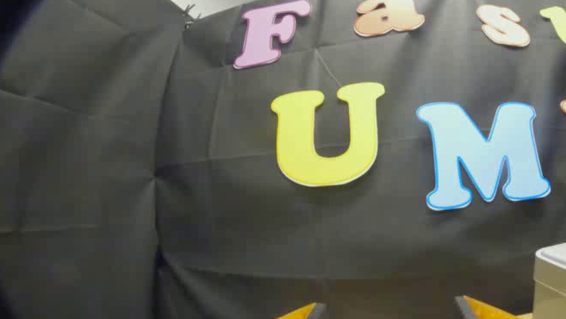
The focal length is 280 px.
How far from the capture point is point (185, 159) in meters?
0.973

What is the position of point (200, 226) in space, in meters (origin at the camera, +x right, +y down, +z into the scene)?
(-0.292, 0.241, 0.885)

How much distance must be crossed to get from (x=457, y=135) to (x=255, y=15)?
1.027 meters

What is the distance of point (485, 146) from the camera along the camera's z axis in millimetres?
633

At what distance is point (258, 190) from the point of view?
2.730 feet

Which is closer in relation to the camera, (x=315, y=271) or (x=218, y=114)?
(x=315, y=271)

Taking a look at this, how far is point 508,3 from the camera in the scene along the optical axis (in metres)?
0.714

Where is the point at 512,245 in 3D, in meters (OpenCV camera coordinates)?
(0.605, 0.267, 0.520)

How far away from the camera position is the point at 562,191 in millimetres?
490

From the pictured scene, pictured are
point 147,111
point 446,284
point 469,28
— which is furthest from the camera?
point 147,111

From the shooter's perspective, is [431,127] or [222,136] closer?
[431,127]

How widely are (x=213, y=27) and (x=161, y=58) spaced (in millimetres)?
285

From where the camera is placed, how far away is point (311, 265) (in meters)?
0.723

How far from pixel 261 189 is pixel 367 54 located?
621 mm

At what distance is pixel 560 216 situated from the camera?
476 mm

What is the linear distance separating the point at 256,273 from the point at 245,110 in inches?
23.47

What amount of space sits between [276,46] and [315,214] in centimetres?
72.8

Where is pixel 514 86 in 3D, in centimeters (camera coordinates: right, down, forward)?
(73.9, -30.9, 65.0)

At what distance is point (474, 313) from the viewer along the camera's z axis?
0.287 ft

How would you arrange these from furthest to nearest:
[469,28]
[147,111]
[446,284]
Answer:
1. [147,111]
2. [469,28]
3. [446,284]

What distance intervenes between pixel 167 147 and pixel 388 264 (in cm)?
90.4

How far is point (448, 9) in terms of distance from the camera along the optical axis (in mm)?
802

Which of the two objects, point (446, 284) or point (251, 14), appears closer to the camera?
point (446, 284)
